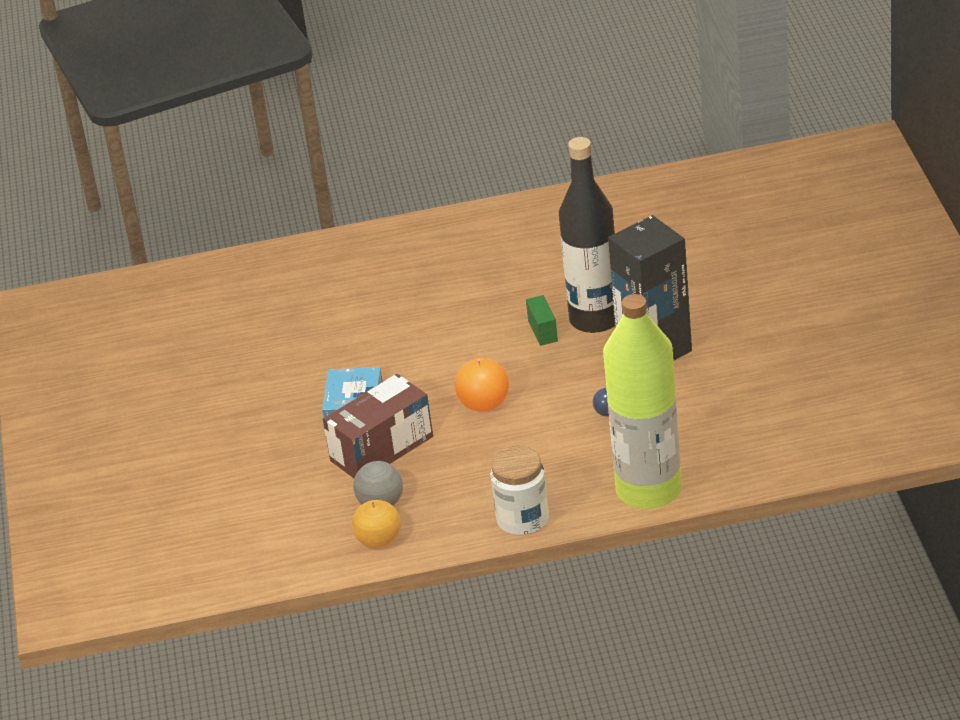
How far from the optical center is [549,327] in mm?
3825

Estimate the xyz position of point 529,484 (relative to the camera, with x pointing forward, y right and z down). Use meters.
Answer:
(3.484, 0.064, 0.160)

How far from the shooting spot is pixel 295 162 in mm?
5619

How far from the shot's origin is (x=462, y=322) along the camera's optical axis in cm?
390.1

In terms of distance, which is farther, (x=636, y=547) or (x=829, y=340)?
(x=636, y=547)

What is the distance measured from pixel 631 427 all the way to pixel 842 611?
1.105 meters

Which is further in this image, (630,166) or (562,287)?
(630,166)

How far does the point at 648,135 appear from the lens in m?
5.568

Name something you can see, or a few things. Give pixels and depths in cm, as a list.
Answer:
- block (541, 320): 382.0 cm
- bottle (642, 409): 344.7 cm

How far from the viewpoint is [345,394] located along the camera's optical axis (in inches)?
147.70

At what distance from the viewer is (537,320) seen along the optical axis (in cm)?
382.1

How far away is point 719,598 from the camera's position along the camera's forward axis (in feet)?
14.756

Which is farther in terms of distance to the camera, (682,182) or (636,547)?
(636,547)

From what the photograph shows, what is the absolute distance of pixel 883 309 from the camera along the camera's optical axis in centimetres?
382.9

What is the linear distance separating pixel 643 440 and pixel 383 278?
0.669 meters

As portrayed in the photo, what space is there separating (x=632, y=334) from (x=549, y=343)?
45.2cm

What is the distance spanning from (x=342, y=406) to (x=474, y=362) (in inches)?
7.78

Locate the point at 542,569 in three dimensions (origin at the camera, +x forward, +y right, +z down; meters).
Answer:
(4.594, 0.106, 0.356)
